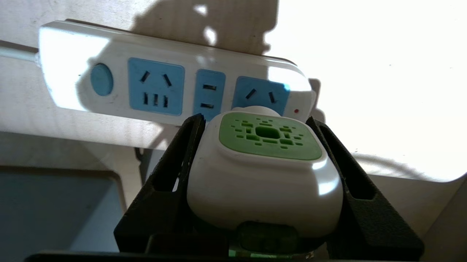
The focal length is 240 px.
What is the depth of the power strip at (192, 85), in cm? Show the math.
Actual size ≈ 15.5 cm
Edges: (40, 60), (311, 106)
Apparent size = √((311 − 40)² + (106 − 60)²) = 275 px
Depth = focal length × actual size / apparent size = 240 × 15.5 / 275 = 13.5 cm
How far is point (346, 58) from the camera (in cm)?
14.2
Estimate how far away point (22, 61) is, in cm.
14.4
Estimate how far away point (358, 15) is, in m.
0.13
